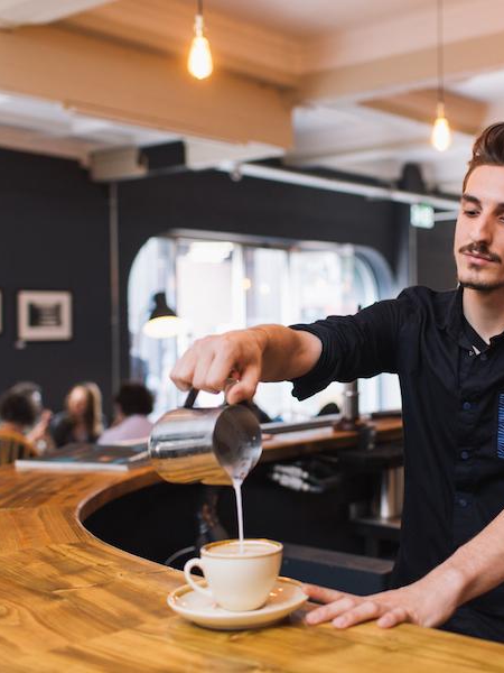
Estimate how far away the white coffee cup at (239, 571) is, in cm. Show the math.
Edge pixels: (183, 572), (279, 572)
Physical size ≈ 12.1 cm
Size in the image = 279 − 183 = 96 px
Focal length ≈ 920 px
Depth = focal length × physical size ÷ size in the image = 920 × 12.1 ÷ 96 = 116.0 cm
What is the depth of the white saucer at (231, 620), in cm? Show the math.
Edge pixels: (169, 607), (307, 598)
Physical size ≈ 17.8 cm
Size in the image = √((307 − 169)² + (607 − 598)²) = 138 px
Depth = focal length × physical size ÷ size in the image = 920 × 17.8 ÷ 138 = 118.7 cm
